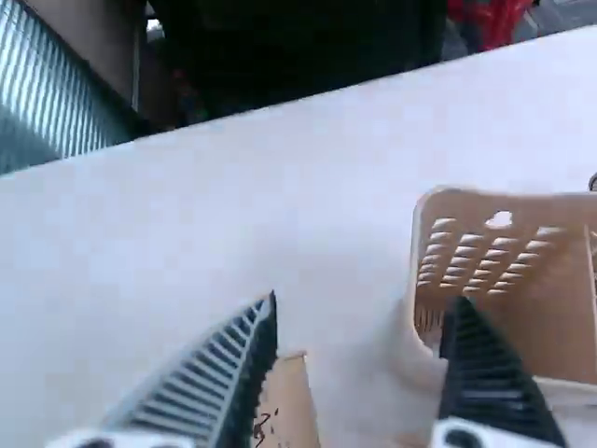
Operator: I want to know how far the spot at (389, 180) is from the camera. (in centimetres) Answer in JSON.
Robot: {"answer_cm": 37.4}
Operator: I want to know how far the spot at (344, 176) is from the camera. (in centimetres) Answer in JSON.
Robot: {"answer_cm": 38.4}
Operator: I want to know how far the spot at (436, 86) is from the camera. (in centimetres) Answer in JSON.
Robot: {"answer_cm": 41.4}
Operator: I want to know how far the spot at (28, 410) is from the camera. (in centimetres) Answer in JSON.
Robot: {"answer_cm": 34.1}
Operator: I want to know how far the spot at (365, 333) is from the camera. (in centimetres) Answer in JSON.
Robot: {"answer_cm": 31.9}
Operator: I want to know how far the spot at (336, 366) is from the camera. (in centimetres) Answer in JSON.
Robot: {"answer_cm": 31.2}
